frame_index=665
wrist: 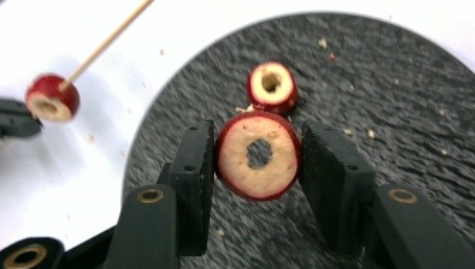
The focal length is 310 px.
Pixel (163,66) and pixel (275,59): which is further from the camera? pixel (163,66)
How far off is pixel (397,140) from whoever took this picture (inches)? 6.4
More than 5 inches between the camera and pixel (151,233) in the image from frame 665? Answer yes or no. no
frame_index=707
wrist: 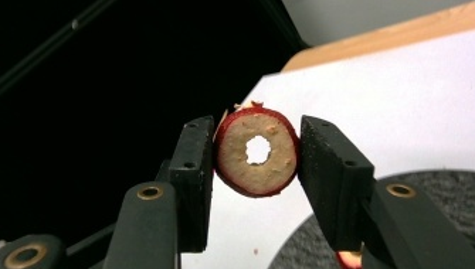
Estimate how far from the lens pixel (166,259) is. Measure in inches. 2.0
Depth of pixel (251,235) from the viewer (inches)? 12.3
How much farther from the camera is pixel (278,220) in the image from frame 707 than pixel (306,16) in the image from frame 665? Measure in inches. 4.3
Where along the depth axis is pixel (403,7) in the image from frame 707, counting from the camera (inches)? 56.0
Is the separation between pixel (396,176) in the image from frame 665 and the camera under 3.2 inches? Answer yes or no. no
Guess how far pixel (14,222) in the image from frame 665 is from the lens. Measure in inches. 9.7
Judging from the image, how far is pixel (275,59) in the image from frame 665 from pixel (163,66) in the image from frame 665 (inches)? 3.9
